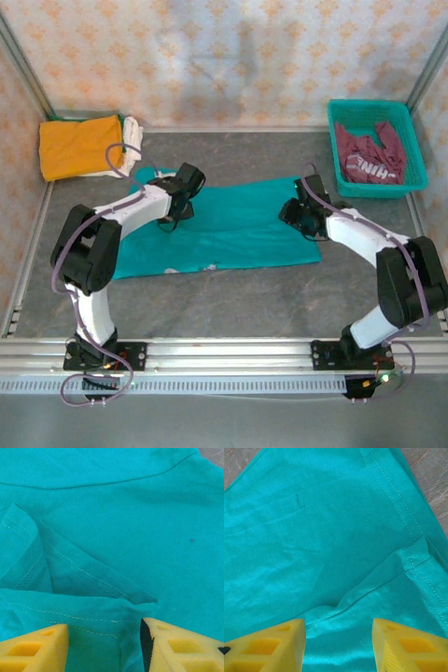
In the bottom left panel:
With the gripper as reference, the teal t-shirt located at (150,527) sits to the right.
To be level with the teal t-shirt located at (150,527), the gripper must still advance 61 mm.
